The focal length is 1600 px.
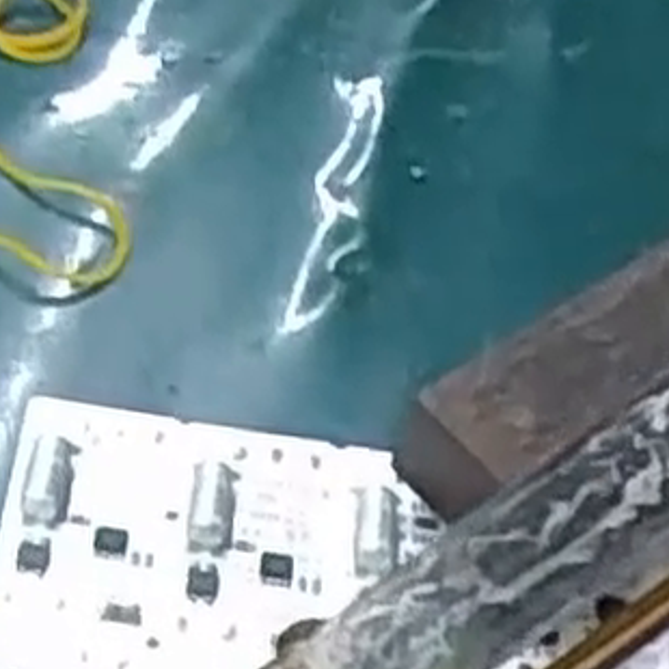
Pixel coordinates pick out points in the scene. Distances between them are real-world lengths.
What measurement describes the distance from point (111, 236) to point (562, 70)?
0.106m

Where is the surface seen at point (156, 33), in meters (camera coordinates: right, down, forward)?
(-0.036, -0.061, 0.321)

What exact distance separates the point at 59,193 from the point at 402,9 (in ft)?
0.300

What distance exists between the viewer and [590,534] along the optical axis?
155 mm

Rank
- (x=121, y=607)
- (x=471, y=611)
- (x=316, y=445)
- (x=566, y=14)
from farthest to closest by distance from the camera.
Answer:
(x=566, y=14) > (x=316, y=445) > (x=121, y=607) > (x=471, y=611)

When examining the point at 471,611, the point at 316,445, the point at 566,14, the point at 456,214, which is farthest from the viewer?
the point at 566,14

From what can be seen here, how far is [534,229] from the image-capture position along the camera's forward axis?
30.5 cm

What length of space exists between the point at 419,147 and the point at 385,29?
35 mm

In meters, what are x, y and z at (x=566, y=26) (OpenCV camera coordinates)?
(0.049, -0.065, 0.340)

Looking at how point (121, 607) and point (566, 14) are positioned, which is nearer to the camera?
point (121, 607)

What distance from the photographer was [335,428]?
0.875ft

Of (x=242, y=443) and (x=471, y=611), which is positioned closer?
(x=471, y=611)

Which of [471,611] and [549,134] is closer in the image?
[471,611]

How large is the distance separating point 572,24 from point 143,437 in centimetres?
14.3

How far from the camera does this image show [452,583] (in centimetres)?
15.8

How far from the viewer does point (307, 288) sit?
0.285 m

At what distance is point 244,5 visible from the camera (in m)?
0.331

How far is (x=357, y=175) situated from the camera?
304 mm

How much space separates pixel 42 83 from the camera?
0.310 meters

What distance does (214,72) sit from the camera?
319mm

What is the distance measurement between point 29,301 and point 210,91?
0.064m

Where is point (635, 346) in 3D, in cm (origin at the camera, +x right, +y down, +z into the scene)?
(4.6, 0.2, 25.4)

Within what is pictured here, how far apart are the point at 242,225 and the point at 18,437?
6.1cm
